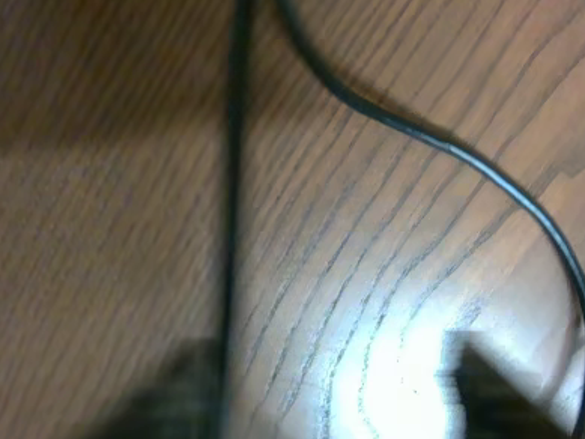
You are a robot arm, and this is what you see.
Tell me the distance between point (554, 69) and point (486, 72). (Unit: metres) Number only. Answer: 0.023
How long would a straight line from point (564, 47) to point (582, 6) be (metres)? Number only. Answer: 0.014
From the camera, how far is point (554, 69) (metres)? Number only. Answer: 0.153
From the camera, how far is point (391, 263) (metres)? Number only. Answer: 0.165
please estimate depth for point (564, 47)
(Unit: metres) Number only. Answer: 0.151
Please report the distance between the lens and point (486, 72). (Unit: metres) Number only. Answer: 0.152
does the camera sit more than 0.085 meters from point (104, 92) Answer: Yes
